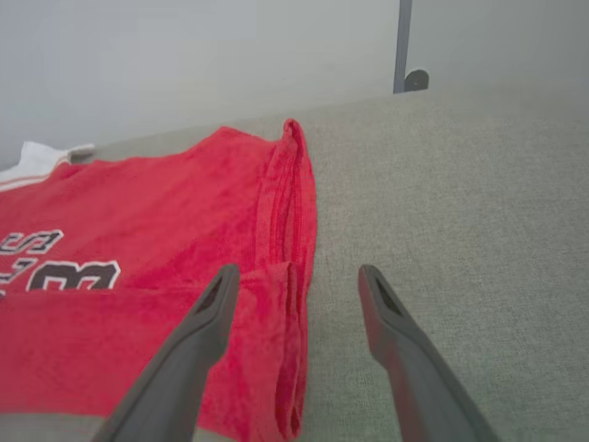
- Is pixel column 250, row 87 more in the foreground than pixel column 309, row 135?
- no
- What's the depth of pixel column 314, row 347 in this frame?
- I'd say 0.179m.
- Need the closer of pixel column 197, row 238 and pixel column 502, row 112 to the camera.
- Going with pixel column 197, row 238.
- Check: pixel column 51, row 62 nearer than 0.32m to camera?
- no
